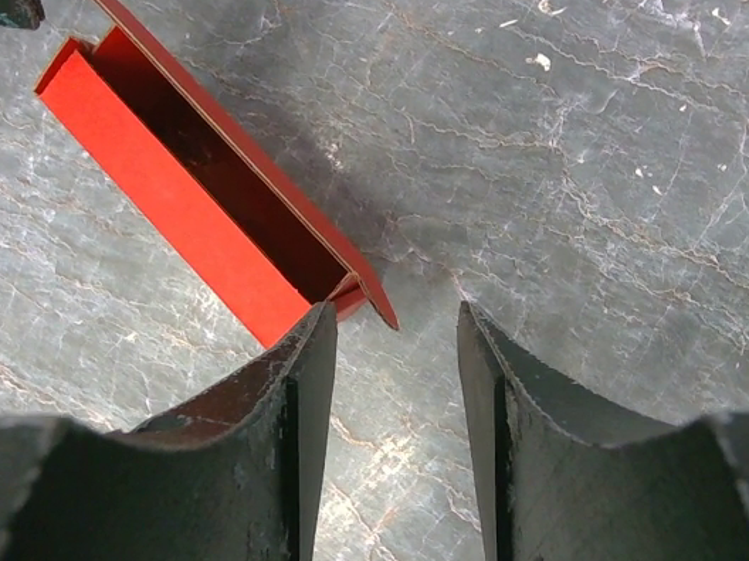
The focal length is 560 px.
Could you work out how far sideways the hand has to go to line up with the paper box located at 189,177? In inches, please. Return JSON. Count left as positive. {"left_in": 2.6}
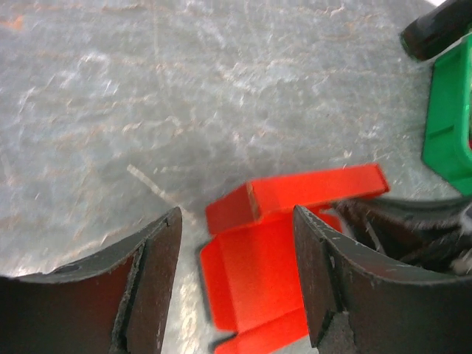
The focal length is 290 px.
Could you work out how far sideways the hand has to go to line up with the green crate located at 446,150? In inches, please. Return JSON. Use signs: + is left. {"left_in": -10.7}
